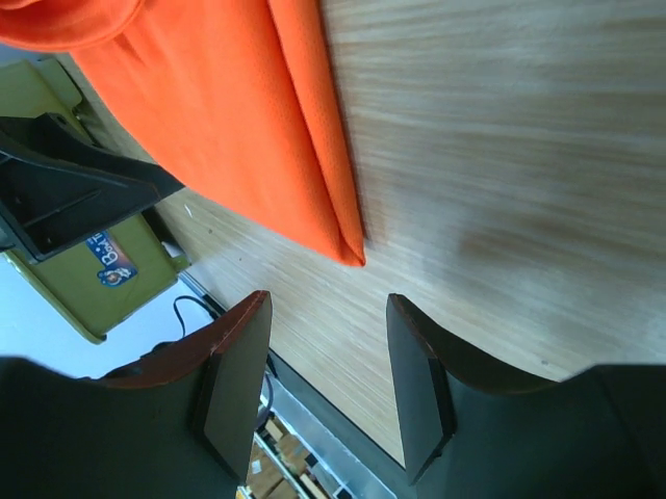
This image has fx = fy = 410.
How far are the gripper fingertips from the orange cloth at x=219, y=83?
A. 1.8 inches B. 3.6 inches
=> B.
